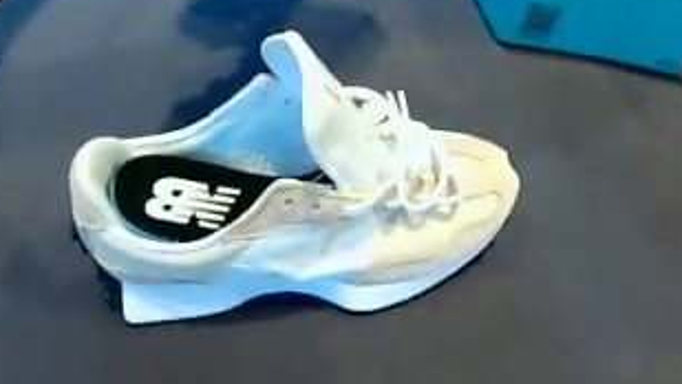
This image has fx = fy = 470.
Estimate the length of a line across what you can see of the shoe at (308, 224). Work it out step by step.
True size ≈ 15.4 cm
Edges: (234, 96), (359, 312)
Apparent size = √((359 - 234)² + (312 - 96)²) = 250 px
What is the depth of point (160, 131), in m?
0.373
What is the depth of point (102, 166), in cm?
22.6
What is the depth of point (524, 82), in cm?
40.4
